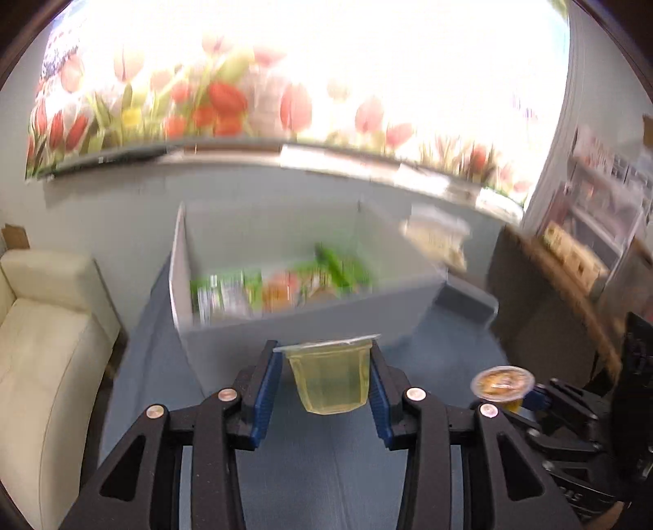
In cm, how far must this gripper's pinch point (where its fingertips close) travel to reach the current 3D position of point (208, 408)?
7.0

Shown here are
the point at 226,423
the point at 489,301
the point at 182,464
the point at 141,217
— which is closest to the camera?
the point at 226,423

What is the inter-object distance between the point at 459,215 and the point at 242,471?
689 millimetres

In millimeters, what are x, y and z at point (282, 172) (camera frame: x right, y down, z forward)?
(-81, -222, 473)

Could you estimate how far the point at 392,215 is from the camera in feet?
1.84

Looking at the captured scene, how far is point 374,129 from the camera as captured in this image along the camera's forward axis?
428 mm

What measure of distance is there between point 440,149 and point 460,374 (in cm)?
47.6

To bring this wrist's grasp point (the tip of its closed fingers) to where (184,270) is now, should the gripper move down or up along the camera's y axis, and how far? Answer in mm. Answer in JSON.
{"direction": "up", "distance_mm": 48}

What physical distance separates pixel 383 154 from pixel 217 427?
1.757 ft

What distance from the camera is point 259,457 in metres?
0.19

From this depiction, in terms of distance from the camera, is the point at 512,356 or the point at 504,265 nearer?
the point at 504,265

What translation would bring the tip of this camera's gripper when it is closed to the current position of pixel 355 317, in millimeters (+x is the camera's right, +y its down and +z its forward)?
(31, -1, 103)

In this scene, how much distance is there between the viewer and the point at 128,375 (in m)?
0.21

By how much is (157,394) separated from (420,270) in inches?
13.68

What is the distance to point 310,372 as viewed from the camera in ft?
0.33

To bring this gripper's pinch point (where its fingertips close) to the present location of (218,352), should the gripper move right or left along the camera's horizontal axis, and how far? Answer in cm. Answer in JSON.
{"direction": "left", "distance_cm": 8.3}

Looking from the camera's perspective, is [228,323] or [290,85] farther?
[290,85]

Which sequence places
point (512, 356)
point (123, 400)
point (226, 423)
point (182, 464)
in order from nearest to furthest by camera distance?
1. point (226, 423)
2. point (182, 464)
3. point (123, 400)
4. point (512, 356)

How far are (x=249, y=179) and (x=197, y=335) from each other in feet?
1.32

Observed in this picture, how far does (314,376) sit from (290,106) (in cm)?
45.5

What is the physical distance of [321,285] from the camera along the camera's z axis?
369 mm

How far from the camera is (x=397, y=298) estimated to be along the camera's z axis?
0.806 ft

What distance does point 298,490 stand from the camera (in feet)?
0.56

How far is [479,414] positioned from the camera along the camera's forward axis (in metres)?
0.07

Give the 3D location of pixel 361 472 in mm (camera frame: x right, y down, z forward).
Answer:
(38, 188, 192)

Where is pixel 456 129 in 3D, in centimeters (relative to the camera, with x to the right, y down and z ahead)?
(30.9, -35.0, 44.0)

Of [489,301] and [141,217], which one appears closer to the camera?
[489,301]
